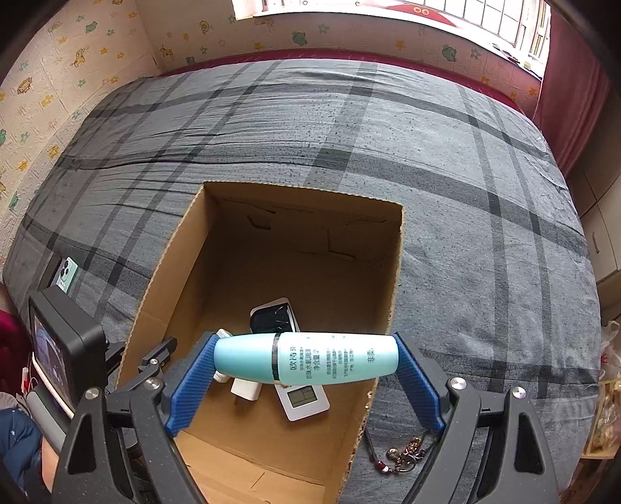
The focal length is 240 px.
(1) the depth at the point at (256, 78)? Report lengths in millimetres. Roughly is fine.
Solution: 557 mm
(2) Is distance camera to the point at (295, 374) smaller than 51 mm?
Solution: No
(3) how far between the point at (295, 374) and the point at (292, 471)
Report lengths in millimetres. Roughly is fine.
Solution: 214 mm
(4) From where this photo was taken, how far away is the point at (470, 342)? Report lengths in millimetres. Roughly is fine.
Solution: 247 mm
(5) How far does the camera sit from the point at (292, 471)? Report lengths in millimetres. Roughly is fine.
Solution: 203 mm
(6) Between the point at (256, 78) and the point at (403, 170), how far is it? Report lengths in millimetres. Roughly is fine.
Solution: 564 mm
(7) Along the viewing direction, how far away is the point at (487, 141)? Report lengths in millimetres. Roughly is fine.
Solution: 396 mm
